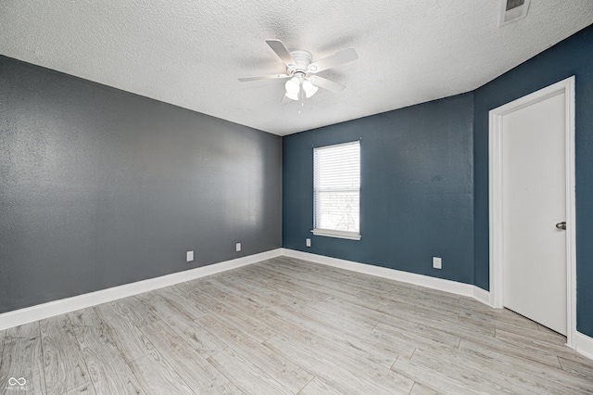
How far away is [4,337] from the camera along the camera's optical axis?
200 centimetres

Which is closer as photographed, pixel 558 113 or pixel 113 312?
pixel 558 113

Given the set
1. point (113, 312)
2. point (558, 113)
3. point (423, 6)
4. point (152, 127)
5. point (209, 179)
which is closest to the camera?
point (423, 6)

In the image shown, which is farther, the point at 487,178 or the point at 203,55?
the point at 487,178

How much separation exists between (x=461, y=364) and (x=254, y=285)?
2.36 meters

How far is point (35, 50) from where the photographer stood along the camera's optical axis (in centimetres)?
209

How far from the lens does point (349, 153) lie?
3.99 metres

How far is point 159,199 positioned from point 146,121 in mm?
1056

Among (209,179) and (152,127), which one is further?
(209,179)

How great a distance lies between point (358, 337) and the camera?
6.61 feet

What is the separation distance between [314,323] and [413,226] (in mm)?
1983

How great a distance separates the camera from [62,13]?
1.67 metres

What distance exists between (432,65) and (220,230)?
3.57 metres

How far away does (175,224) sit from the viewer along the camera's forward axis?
131 inches

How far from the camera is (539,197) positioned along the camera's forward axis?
224 cm

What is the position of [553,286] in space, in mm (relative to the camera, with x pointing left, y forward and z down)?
(-2335, 2109, 812)

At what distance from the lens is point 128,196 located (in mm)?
2912

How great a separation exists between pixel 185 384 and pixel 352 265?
287cm

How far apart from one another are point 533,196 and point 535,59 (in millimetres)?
1285

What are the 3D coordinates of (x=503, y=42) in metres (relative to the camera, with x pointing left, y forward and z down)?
(-1.77, 1.98, -1.32)

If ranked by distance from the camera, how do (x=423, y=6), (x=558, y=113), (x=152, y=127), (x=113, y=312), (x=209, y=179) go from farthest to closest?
(x=209, y=179) > (x=152, y=127) > (x=113, y=312) > (x=558, y=113) > (x=423, y=6)

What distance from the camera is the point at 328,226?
4254 millimetres

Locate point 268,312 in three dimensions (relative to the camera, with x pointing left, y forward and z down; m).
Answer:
(0.30, 2.45, 1.22)
